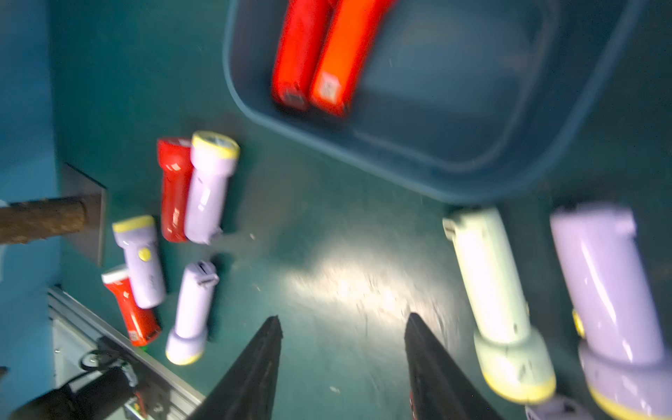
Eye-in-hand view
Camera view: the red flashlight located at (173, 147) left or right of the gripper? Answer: left
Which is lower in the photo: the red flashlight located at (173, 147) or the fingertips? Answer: the fingertips
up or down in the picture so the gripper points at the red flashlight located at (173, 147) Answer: up
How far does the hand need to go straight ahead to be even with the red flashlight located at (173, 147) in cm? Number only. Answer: 20.2
